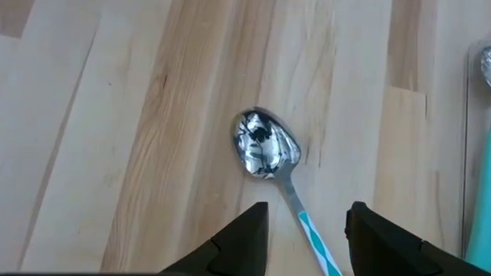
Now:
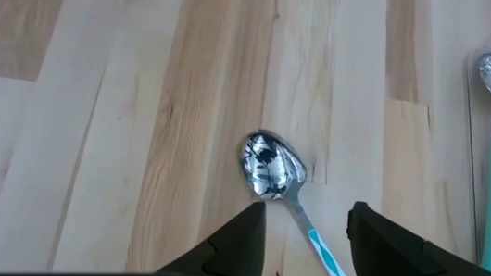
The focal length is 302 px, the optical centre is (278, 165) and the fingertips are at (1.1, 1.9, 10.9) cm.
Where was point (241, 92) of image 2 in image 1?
[238, 66]
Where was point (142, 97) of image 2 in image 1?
[134, 64]
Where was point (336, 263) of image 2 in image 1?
[325, 246]
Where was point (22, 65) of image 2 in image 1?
[6, 20]
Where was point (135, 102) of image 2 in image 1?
[127, 68]
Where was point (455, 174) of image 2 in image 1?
[447, 166]
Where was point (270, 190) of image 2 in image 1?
[263, 170]
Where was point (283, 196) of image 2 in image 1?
[276, 176]
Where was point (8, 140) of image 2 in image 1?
out of view
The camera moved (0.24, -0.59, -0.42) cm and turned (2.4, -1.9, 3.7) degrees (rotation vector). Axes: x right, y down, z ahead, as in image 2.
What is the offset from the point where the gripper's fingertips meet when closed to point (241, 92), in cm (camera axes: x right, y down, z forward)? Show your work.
Match in image 1: (238, 66)
Lens distortion: small
Corrected for the turn = (238, 66) rotated by (-2.4, 1.9, -3.7) degrees = (243, 83)
Parallax in y = 83 - 92 = -9 px, too small to triangulate
Depth ~ 23.3 cm
Right of the camera = (x - centre x) * depth / focal length = (241 - 278) * 23.3 / 302 = -2.9 cm
Down from the camera = (y - centre y) * depth / focal length = (92 - 165) * 23.3 / 302 = -5.6 cm
From the fingertips = (right, down, depth) - fingertips = (-2.9, -5.6, 23.3) - (1.1, 1.9, 10.9) = (-4.0, -7.5, 12.4) cm
Between the fingers? no
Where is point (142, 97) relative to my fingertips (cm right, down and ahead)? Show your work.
Match in image 1: (134, 64)
Lens distortion: small
Corrected for the turn = (134, 64) rotated by (-2.4, 1.9, -3.7) degrees = (142, 88)
Parallax in y = 88 - 97 = -9 px, too small to triangulate
Depth ~ 22.2 cm
Right of the camera = (x - centre x) * depth / focal length = (142 - 278) * 22.2 / 302 = -10.0 cm
Down from the camera = (y - centre y) * depth / focal length = (97 - 165) * 22.2 / 302 = -5.0 cm
From the fingertips = (right, down, depth) - fingertips = (-10.0, -5.0, 22.2) - (1.1, 1.9, 10.9) = (-11.1, -6.9, 11.3) cm
Between the fingers? no
